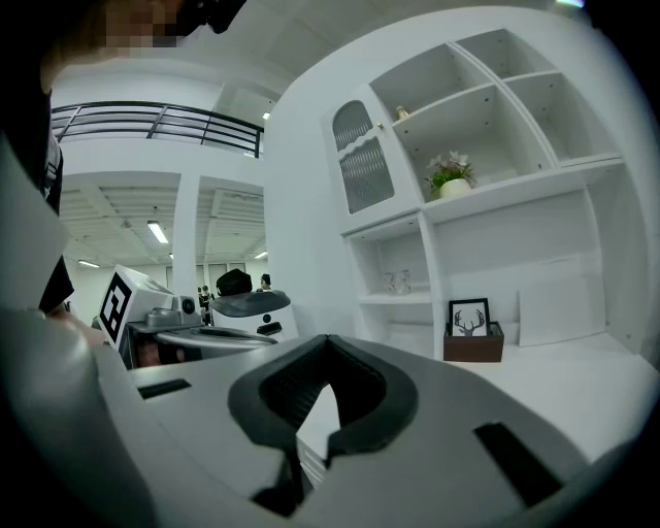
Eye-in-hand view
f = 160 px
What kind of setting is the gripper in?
It is indoors, in front of a white shelving unit with a desk-like surface, in a large white-walled room.
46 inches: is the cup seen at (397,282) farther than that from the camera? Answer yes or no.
no
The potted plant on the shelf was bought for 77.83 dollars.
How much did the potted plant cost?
77.83 dollars
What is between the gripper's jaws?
Something white, possibly paper or a box
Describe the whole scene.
A grey gripper with black jaws faces a white shelving unit that holds a potted plant with white flowers, some clear glassware and a framed deer picture by a brown box. To the left are another device with a black-and-white marker, part of a person, and an open room with ceiling lights. A black railing runs along an upper level behind.
